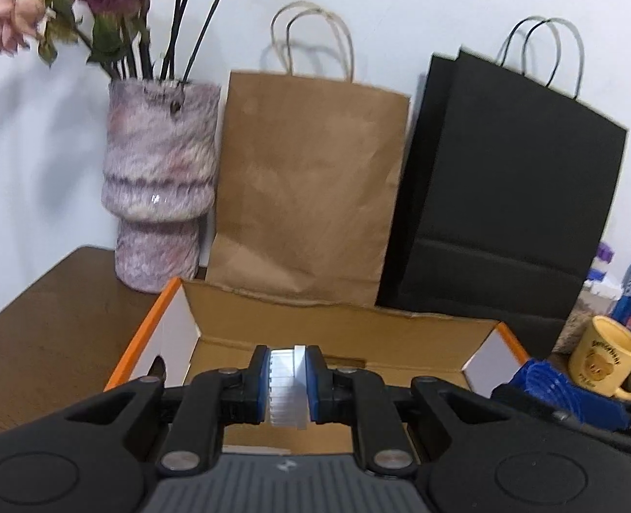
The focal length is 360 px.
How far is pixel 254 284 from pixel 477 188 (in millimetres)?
270

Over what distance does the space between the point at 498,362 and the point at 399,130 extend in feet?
0.875

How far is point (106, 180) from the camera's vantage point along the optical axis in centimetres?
34.2

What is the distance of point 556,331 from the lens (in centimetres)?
40.1

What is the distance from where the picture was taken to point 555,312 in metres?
0.390

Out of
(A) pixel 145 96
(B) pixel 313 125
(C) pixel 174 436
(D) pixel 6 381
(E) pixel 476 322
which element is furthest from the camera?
(B) pixel 313 125

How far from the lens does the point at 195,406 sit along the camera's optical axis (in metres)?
0.077

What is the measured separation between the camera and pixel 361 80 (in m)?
0.403

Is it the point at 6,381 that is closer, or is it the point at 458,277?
the point at 6,381

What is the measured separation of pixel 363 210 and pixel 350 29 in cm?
22.3

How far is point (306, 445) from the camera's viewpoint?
25.7 cm

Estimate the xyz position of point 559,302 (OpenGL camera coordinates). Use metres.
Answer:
(0.313, -0.055, -0.385)

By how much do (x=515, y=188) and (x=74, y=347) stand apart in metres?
0.475

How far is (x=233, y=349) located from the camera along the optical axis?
1.116ft

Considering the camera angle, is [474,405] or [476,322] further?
[476,322]

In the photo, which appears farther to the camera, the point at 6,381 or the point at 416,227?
the point at 416,227

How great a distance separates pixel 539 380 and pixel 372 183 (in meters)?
0.280

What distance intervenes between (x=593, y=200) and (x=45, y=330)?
62.6cm

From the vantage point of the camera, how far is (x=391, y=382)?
0.340 meters

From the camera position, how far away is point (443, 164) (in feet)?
1.097

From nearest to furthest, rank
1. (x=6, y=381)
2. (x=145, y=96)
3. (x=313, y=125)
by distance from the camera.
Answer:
1. (x=6, y=381)
2. (x=145, y=96)
3. (x=313, y=125)

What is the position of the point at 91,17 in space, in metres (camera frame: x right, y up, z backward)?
(-0.249, 0.278, -0.289)

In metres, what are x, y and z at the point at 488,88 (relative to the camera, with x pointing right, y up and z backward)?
(0.175, 0.167, -0.305)
